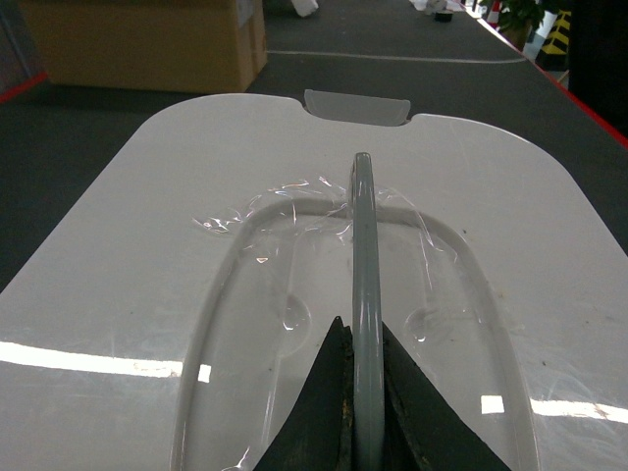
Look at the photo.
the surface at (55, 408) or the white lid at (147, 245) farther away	The white lid at (147, 245)
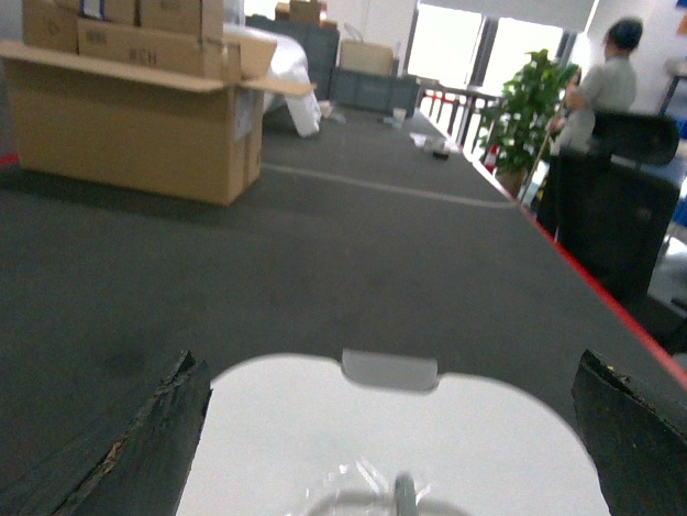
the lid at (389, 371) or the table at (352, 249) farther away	The table
